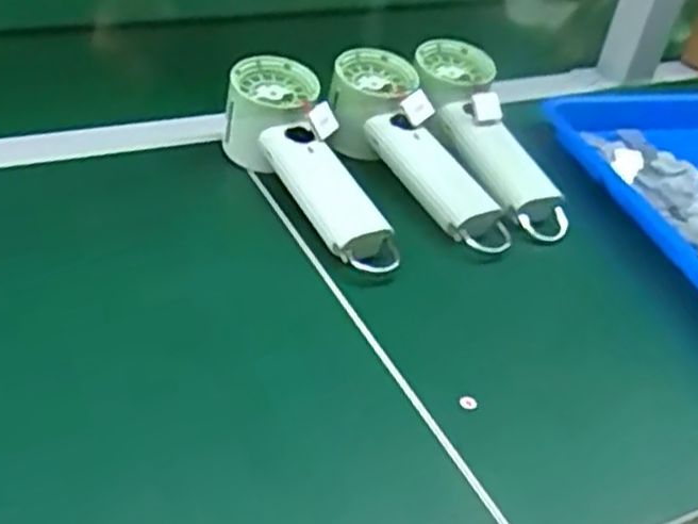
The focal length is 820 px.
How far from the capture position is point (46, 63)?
815 millimetres

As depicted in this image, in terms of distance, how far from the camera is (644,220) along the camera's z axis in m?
0.600

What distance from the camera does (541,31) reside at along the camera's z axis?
1.985 metres

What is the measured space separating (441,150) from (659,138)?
0.257 m

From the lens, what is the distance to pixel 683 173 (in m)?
0.666

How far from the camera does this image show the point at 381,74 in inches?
25.01

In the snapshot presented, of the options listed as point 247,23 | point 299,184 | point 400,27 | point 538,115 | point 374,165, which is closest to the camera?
point 299,184

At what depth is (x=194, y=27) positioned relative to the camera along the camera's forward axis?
884mm

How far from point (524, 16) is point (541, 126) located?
134.9cm

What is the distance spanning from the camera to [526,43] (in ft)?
6.596

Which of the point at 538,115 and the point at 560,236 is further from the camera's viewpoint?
the point at 538,115

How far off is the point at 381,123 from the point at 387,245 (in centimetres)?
11.7

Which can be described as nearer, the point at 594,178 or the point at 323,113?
the point at 323,113

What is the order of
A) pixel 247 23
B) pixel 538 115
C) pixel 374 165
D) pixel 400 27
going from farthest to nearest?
1. pixel 400 27
2. pixel 247 23
3. pixel 538 115
4. pixel 374 165

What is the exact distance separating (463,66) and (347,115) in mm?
118

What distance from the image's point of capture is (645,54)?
0.813 meters

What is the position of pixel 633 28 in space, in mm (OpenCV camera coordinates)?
(269, -221, 791)

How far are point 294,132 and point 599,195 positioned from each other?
0.778 feet

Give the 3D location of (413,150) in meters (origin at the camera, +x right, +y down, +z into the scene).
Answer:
(0.047, -0.081, 0.600)

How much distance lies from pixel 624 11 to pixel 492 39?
49.11 inches

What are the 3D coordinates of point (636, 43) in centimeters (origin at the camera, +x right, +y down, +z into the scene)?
(27.5, -20.9, 79.8)

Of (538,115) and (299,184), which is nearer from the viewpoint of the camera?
(299,184)

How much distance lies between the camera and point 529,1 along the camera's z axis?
1.909 m
